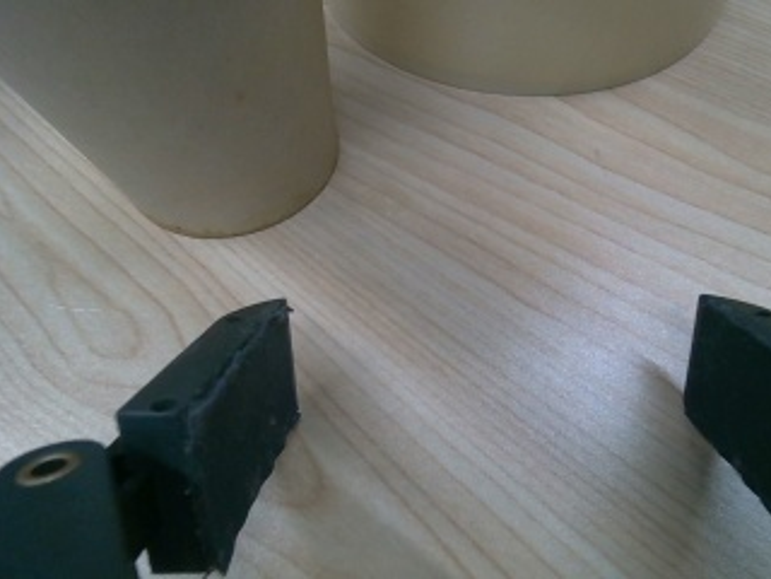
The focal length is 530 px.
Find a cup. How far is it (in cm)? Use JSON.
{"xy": [514, 47], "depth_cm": 13.4}
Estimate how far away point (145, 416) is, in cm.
5.5
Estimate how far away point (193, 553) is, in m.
0.057
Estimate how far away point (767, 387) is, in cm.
7.1
